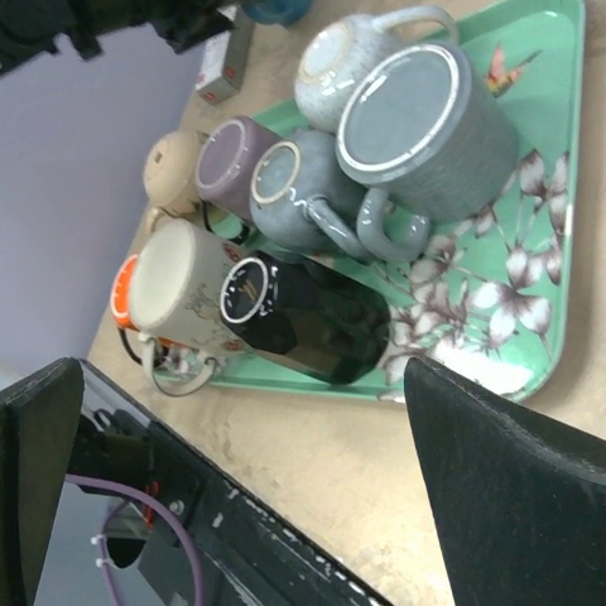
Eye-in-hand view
[request] Keeping the big grey mug at (426,148) visible while masking the purple mug at (236,144), from which side of the image should a card slide in: left or right?
[reply] left
[request] If the big grey mug at (426,148) and the cream mug at (188,258) were swept rightward together in the camera's view, which of the big grey mug at (426,148) or the cream mug at (188,258) would be at the back, liable to be bumped from behind?
[reply] the cream mug
[request] Suppose the planner flips the frame vertically. Which side, right or left, holds the cream mug at (188,258)?
[reply] left
[request] If the green flowered tray at (477,297) gets towed away from the middle of the image, which side goes first, right or left?
[reply] right
[request] Suppose the arm on whichever side of the frame is closer handles the green flowered tray at (477,297). Is that the right-side arm?
[reply] yes
